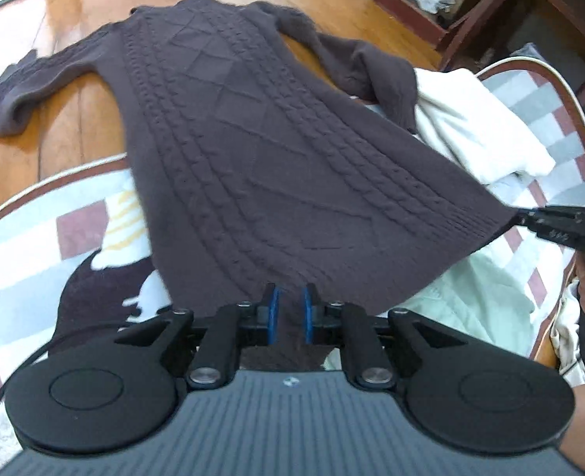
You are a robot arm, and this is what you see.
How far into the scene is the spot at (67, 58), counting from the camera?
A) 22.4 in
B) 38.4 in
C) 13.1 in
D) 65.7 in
C
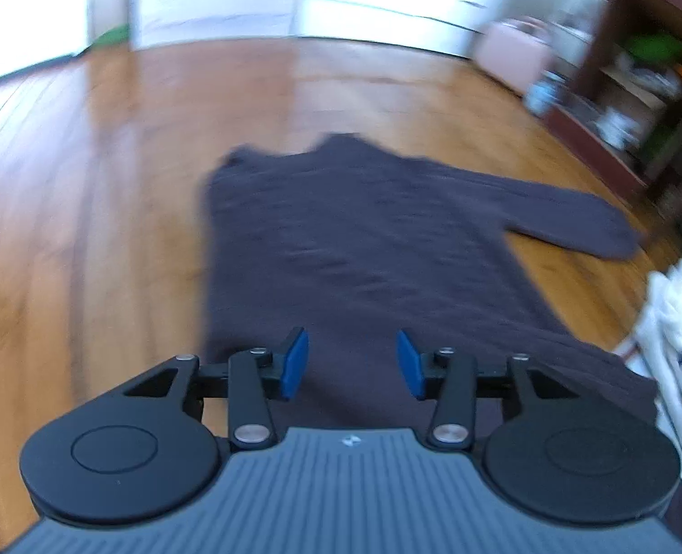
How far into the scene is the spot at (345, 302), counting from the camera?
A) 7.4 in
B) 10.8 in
B
